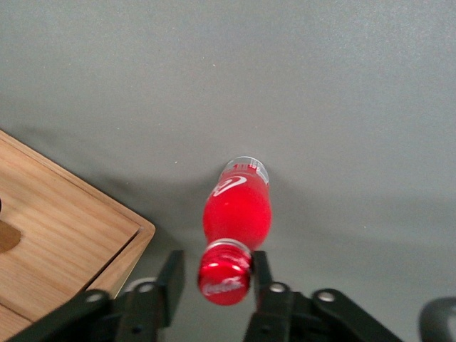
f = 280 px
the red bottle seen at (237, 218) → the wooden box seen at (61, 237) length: 16.3 cm
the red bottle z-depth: 17.8 cm
